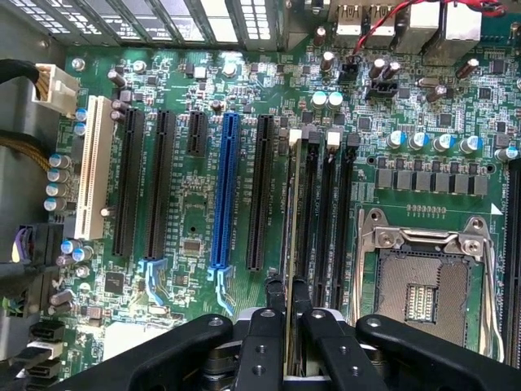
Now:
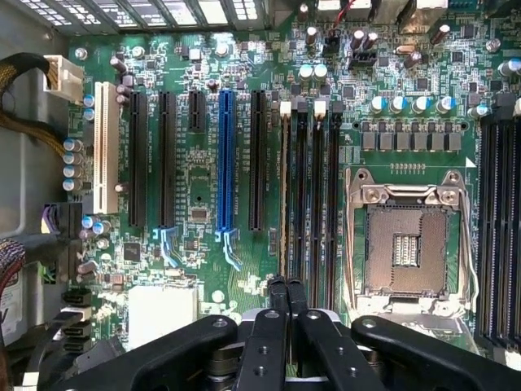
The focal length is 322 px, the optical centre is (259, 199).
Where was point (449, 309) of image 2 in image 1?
hidden
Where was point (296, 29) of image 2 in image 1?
[311, 53]
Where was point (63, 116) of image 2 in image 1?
[53, 129]
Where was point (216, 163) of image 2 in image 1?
[215, 191]
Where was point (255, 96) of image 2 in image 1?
[262, 121]
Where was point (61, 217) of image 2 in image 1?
[37, 241]
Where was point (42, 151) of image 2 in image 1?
[25, 165]
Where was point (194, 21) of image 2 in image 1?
[202, 38]
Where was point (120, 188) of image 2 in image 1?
[107, 212]
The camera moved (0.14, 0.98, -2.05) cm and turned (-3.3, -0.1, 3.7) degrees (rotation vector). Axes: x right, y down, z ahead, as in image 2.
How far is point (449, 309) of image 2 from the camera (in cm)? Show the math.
In image 1: hidden, so can't triangulate
Estimated depth ~ 19.8 cm
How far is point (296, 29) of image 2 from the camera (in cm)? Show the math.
In image 1: (311, 53)
Lens distortion: small
With the camera's turn undone = (311, 53) rotated by (3.3, 0.1, -3.7) degrees = (303, 27)
Parallax in x = 303 - 296 = 7 px, too small to triangulate
Estimated depth ~ 20.9 cm
